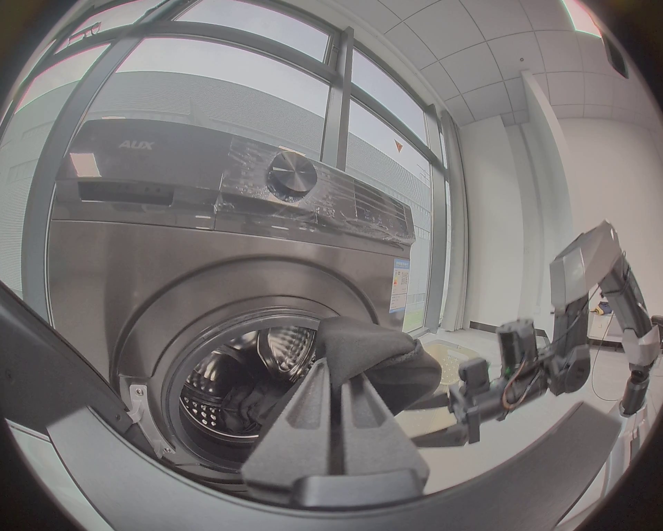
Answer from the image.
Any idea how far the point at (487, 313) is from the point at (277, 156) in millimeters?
2540
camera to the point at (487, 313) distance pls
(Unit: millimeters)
1667
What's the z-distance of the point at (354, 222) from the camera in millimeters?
260
